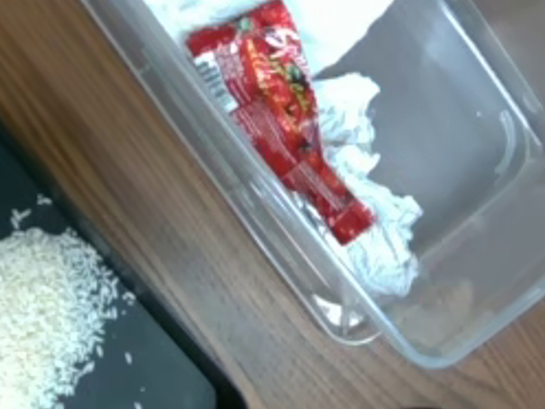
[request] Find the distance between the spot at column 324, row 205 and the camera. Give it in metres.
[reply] 0.379 m.
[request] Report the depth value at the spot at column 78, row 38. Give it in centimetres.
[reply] 39.0 cm.
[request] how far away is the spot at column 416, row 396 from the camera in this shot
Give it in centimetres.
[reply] 44.3 cm.
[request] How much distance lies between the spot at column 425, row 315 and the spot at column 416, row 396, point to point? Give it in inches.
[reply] 2.9 in.
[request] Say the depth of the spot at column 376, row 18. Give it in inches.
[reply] 17.1 in.
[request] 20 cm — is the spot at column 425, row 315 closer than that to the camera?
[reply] No.
